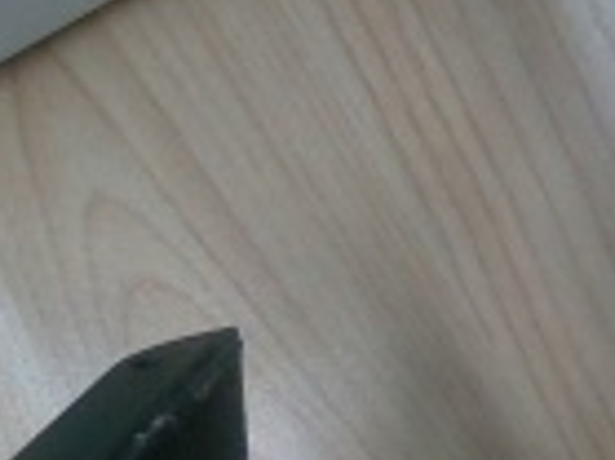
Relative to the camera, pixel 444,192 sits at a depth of 6.0 inches.
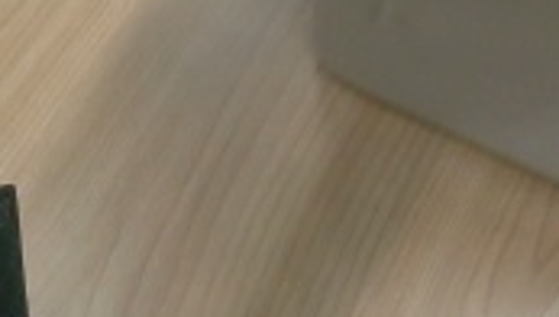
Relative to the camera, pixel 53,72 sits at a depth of 10.4 inches.
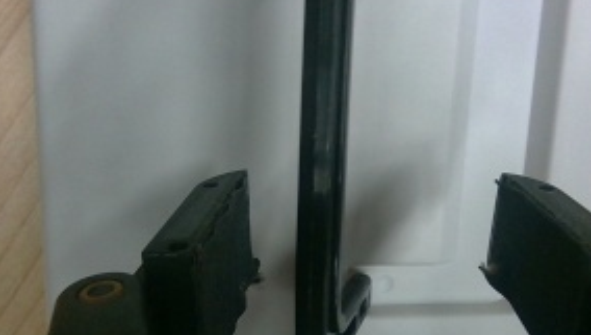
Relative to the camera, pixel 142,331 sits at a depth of 2.4 inches.
